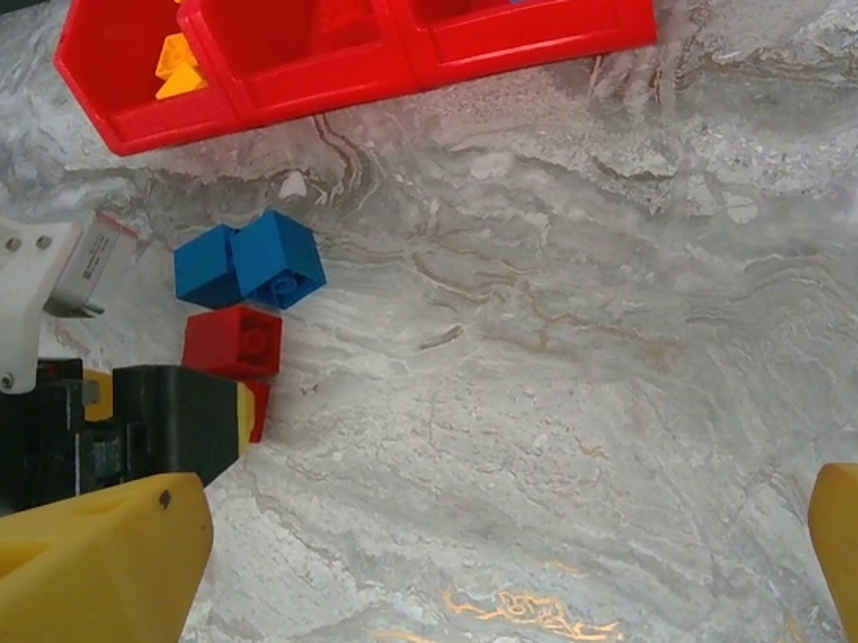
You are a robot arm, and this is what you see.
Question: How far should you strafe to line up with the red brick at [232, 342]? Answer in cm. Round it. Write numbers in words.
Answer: Left fourteen centimetres

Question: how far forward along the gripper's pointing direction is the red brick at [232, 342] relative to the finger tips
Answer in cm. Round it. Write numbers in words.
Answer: Twenty centimetres

